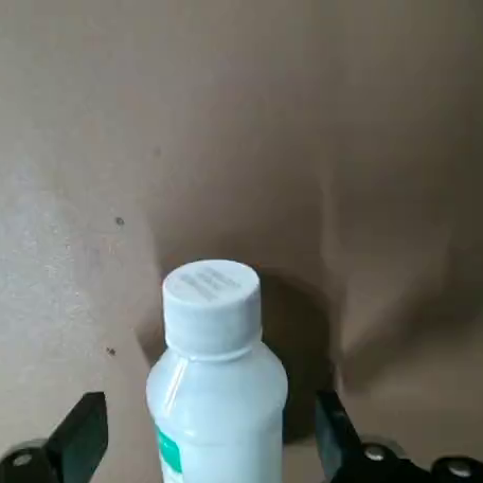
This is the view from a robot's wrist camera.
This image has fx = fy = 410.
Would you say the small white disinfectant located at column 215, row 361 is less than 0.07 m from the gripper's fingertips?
Yes.
